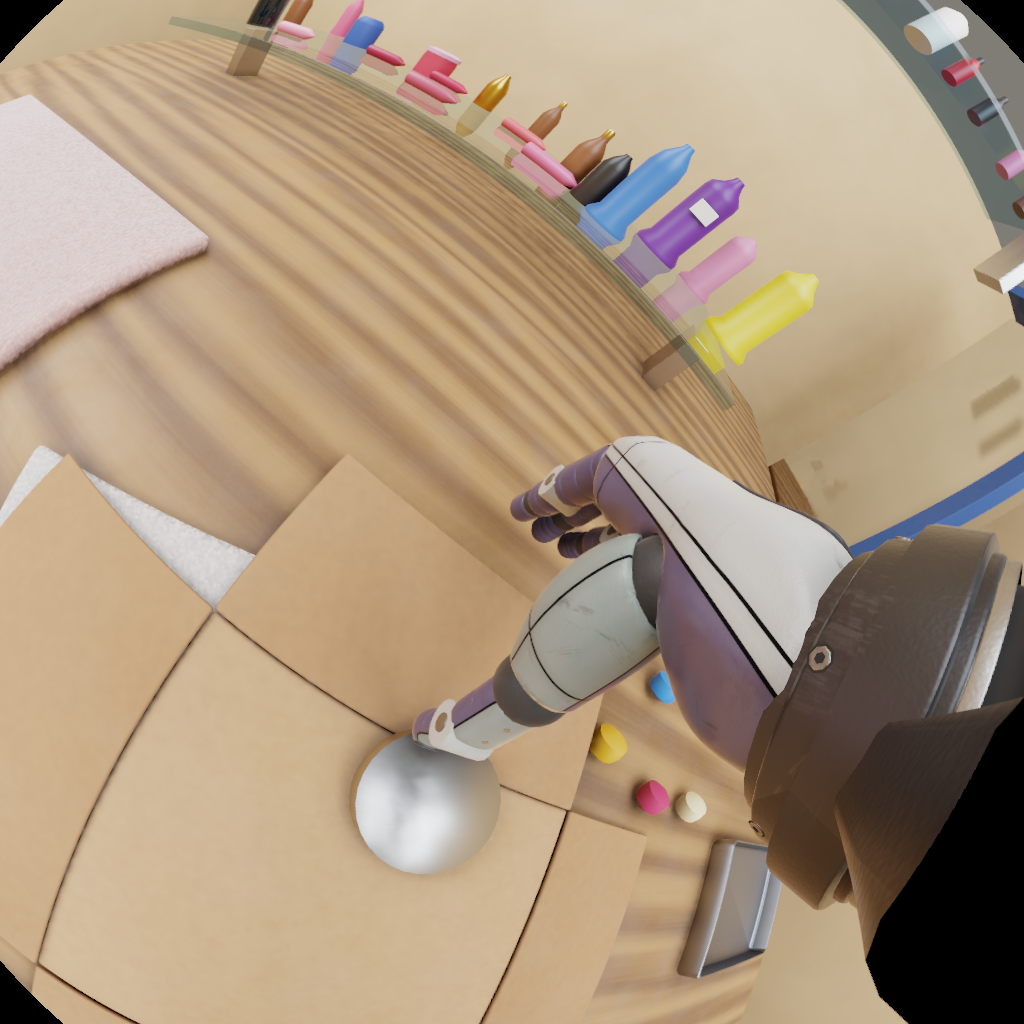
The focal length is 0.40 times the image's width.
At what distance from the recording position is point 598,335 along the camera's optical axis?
505 mm

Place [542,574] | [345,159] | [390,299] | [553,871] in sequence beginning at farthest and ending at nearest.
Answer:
1. [345,159]
2. [390,299]
3. [542,574]
4. [553,871]

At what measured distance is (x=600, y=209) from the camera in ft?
1.195

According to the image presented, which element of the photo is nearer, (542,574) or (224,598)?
(224,598)

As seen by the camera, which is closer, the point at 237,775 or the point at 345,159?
the point at 237,775

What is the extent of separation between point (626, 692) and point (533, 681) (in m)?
0.210

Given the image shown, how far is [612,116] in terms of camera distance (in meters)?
0.722

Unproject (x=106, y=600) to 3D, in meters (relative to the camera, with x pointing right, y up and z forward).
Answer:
(-0.151, -0.033, 0.097)

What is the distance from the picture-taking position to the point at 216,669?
0.119 meters

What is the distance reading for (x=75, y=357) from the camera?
0.382ft

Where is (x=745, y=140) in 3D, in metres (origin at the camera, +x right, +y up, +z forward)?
(0.622, 0.989, 0.641)

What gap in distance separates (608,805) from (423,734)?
6.75 inches

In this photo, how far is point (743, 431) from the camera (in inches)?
33.47

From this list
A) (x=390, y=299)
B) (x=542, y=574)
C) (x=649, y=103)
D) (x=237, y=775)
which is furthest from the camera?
(x=649, y=103)

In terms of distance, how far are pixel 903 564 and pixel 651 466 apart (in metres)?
0.069

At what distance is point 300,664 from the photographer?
0.456 ft

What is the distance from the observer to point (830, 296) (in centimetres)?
83.7

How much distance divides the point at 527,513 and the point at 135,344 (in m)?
0.239

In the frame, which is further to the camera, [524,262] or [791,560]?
[524,262]

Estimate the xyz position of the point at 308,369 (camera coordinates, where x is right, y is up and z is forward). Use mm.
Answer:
(-121, 85, 214)

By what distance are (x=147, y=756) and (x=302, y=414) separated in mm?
182

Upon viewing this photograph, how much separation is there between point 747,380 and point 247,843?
4.789ft

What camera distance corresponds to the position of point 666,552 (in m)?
0.075
